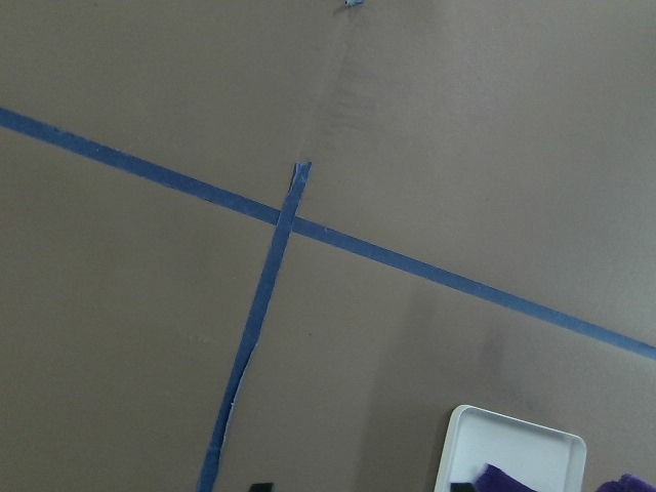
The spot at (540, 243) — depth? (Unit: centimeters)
approximately 35.0 cm

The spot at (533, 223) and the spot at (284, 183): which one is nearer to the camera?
the spot at (284, 183)

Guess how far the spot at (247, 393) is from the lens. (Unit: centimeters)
approximately 27.4 cm

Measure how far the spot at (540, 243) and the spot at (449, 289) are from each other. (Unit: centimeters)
approximately 8.5 cm

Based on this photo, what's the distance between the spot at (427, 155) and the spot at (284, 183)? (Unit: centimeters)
approximately 10.5 cm

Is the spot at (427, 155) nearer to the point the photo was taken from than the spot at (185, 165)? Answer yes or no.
no

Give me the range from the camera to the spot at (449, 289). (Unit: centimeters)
approximately 32.2 cm

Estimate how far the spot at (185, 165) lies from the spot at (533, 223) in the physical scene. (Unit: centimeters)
approximately 24.7 cm

